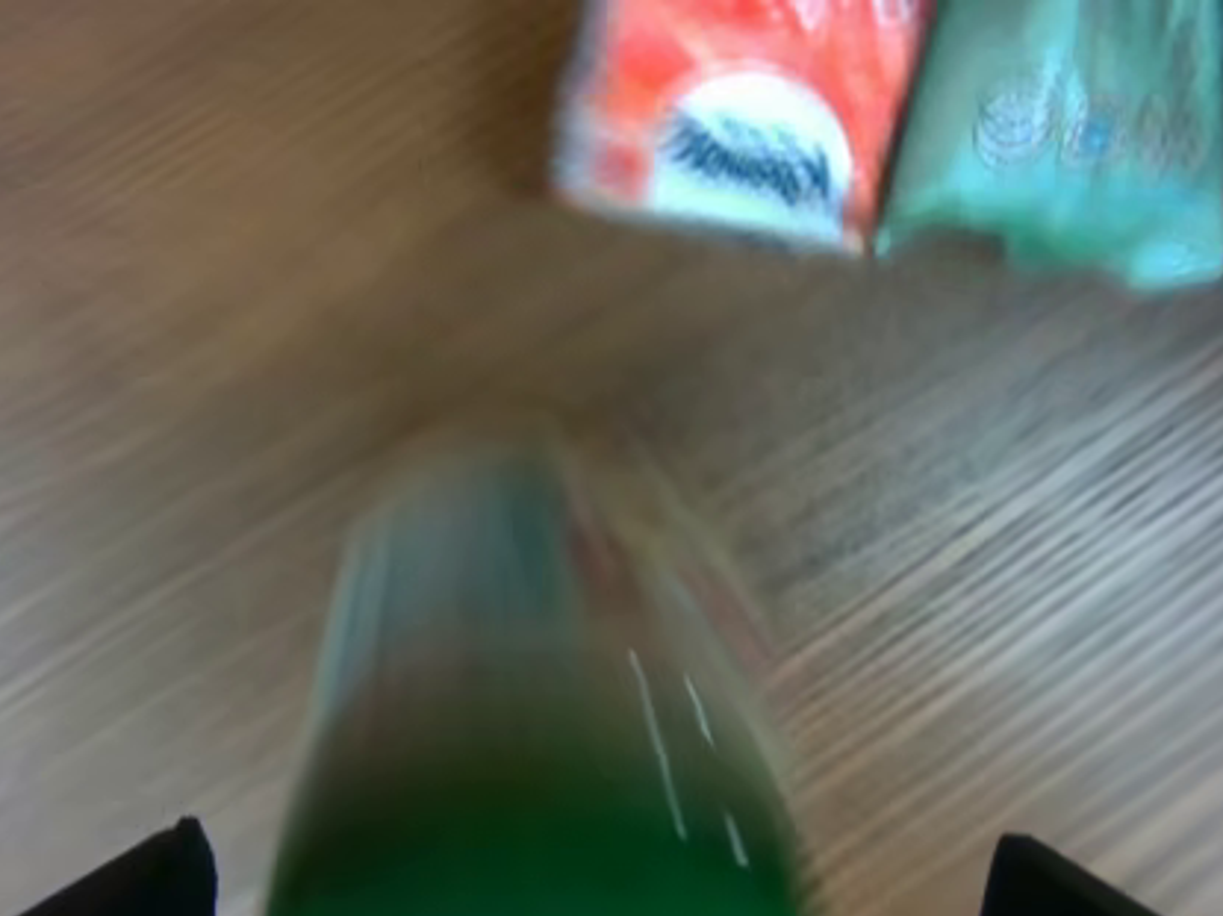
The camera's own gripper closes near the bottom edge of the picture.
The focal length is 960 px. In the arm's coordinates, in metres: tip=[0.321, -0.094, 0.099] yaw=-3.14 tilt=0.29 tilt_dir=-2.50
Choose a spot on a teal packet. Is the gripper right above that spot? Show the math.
Teal packet: at (1068, 145)
Where the gripper would land: (476, 566)
Error right in the image ≈ 0.101 m
Error up in the image ≈ 0.081 m
Image right, in the arm's axes = (cos(yaw), sin(yaw)) = (cos(-3.14), sin(-3.14)) = (-1.000, -0.002)
Image up, in the arm's axes = (-sin(yaw), cos(yaw)) = (0.002, -1.000)
Move = error right · image right + error up · image up = 0.101 · (-1.000, -0.002) + 0.081 · (0.002, -1.000) = (-0.101, -0.081) m
Goal = tip + move = (0.321, -0.094) + (-0.101, -0.081) = (0.220, -0.175) m
Length of the move = √((-0.101)² + (-0.081)²) = 0.129 m
Lined up (within 0.02 m)? 0.129 ≥ 0.02, so no
